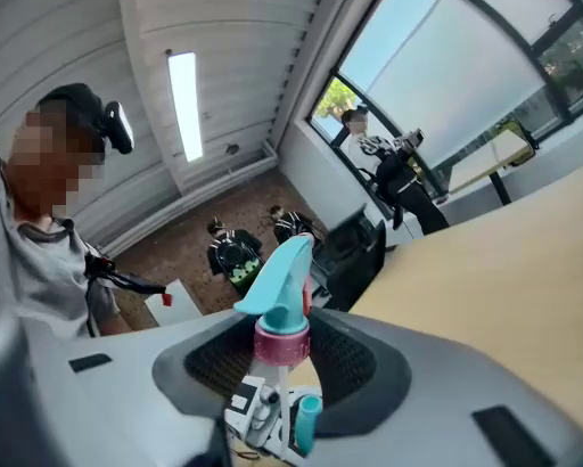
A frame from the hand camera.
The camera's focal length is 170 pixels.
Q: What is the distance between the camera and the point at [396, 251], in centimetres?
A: About 76.0 centimetres from the camera.
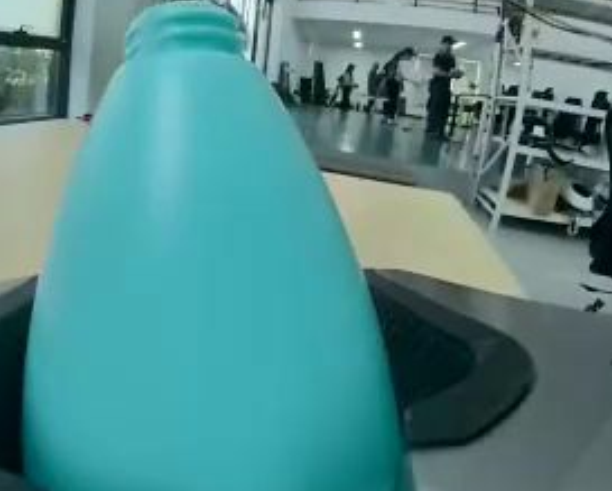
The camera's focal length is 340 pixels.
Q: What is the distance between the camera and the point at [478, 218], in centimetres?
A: About 302.0 centimetres from the camera.
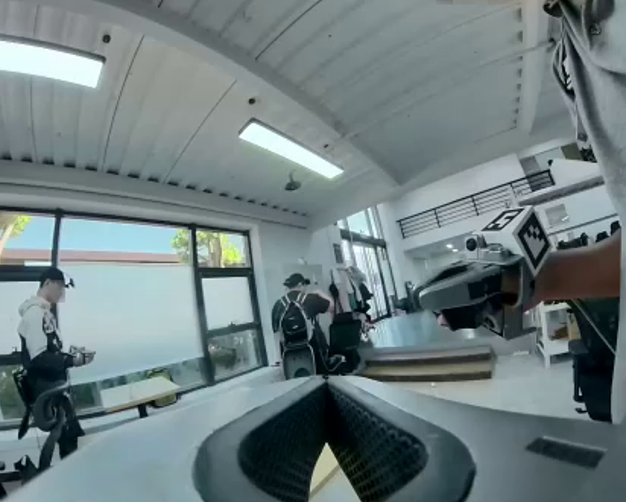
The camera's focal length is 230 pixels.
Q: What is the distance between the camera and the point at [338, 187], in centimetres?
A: About 354.0 centimetres from the camera.
